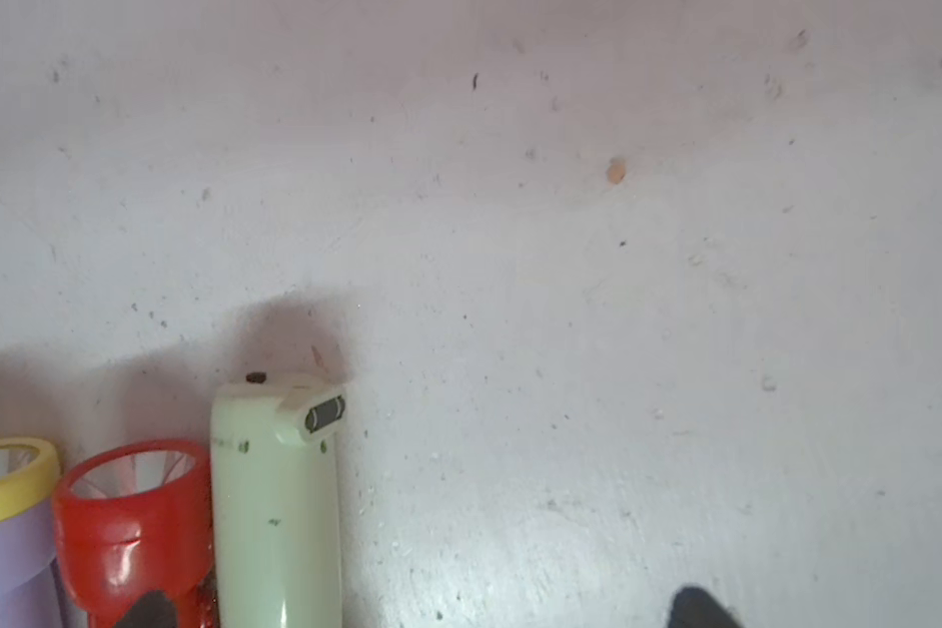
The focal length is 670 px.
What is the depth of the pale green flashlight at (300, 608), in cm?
18.8
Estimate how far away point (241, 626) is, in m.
0.19
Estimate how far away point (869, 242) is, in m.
0.20
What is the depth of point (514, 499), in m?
0.22
